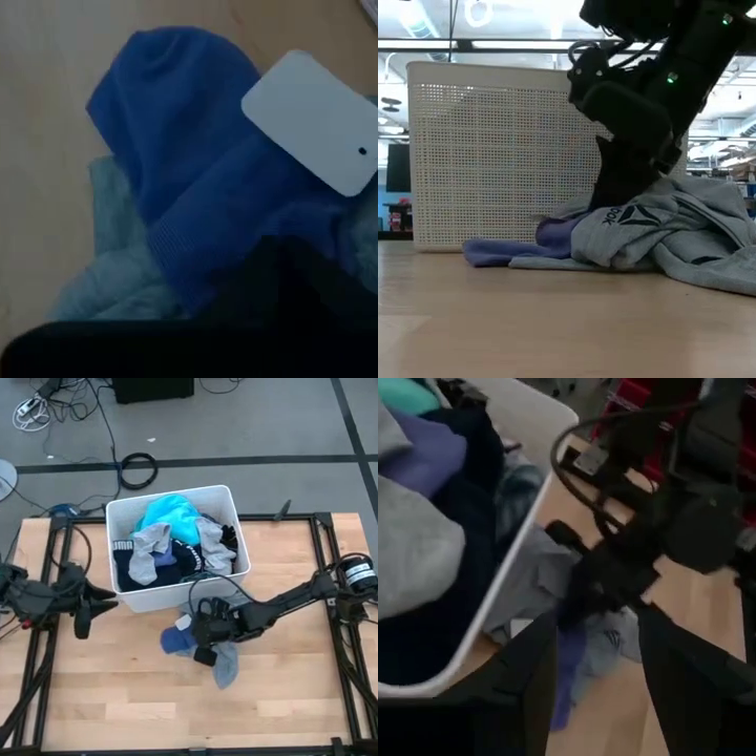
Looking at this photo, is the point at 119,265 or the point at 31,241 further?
the point at 31,241

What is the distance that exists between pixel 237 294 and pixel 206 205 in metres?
0.049

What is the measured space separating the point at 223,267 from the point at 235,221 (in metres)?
0.015

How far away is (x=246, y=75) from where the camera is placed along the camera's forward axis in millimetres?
132

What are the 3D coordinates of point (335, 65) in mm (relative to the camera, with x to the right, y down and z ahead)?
(70, -60, 155)

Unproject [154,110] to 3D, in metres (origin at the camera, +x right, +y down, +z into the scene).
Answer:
(-0.012, -0.030, 0.134)

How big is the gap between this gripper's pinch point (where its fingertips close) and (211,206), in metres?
0.026

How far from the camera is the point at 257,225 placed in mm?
110

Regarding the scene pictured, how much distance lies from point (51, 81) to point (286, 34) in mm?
115

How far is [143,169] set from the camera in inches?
5.21

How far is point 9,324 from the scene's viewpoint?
5.76 inches

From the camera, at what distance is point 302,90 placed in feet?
0.380

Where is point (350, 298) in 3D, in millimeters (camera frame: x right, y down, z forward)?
(31, 21, 61)

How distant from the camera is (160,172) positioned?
0.417 ft

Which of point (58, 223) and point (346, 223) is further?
point (58, 223)

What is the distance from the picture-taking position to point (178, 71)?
0.136 metres

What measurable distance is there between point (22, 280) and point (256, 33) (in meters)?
0.153

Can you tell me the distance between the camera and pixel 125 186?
141mm

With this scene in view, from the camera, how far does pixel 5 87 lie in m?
0.175

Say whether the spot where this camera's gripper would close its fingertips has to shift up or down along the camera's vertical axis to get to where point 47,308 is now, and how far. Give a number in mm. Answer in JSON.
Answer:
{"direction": "down", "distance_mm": 29}

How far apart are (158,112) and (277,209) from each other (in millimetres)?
58

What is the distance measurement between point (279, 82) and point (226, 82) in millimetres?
23

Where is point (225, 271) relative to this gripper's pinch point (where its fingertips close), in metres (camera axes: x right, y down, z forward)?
(-0.017, 0.007, 0.001)

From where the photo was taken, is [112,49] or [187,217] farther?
[112,49]

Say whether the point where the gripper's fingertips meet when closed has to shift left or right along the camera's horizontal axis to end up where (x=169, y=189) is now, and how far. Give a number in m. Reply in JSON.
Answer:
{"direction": "left", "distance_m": 0.035}
